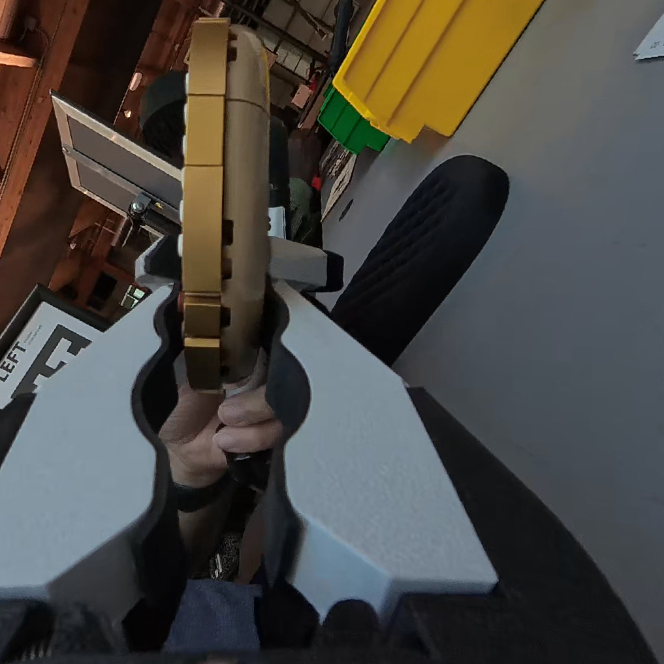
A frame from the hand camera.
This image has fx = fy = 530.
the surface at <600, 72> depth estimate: 280 millimetres
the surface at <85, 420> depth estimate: 81 millimetres
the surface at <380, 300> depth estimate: 328 millimetres
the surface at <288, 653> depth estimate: 54 millimetres
